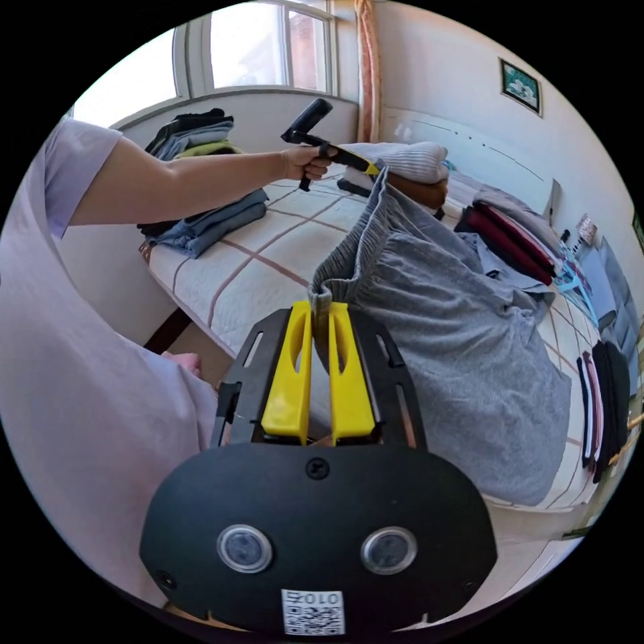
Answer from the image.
**Question:** Find the distance between the surface at x=331, y=212 and the camera. (Unit: centimetres) Roughly is fine. Format: JSON
**Answer:** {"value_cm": 43}

**Question:** Estimate the true distance between the surface at x=278, y=293 and the surface at x=331, y=212. (Unit: centimetres) Roughly is fine. Format: JSON
**Answer:** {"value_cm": 29}

**Question:** Would you say the surface at x=359, y=465 is behind the surface at x=294, y=209, depth-wise, from the camera's view? Format: JSON
**Answer:** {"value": false}

**Question:** does the surface at x=271, y=186 sit further than 90 centimeters away from the lens
Format: JSON
**Answer:** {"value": false}

